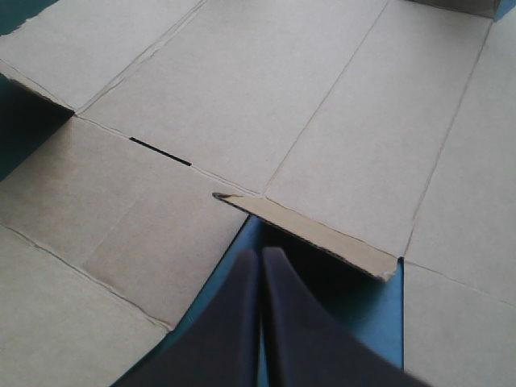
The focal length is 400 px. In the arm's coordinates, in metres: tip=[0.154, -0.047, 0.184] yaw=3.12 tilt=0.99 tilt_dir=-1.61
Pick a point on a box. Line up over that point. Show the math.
Box: pixel (282, 97)
Going straight down, the gripper lands at: (255, 361)
Error right in the image ≈ 0.028 m
Error up in the image ≈ 0.208 m
Image right, in the arm's axes = (cos(yaw), sin(yaw)) = (cos(3.12), sin(3.12)) = (-1.000, 0.022)
Image up, in the arm's axes = (-sin(yaw), cos(yaw)) = (-0.022, -1.000)
Move = error right · image right + error up · image up = 0.028 · (-1.000, 0.022) + 0.208 · (-0.022, -1.000) = (-0.033, -0.207) m
New position = tip + move = (0.154, -0.047) + (-0.033, -0.207) = (0.121, -0.254) m
Distance to move = √((-0.033)² + (-0.207)²) = 0.210 m
Already lined up (within 0.02 m)? 0.210 ≥ 0.02, so no
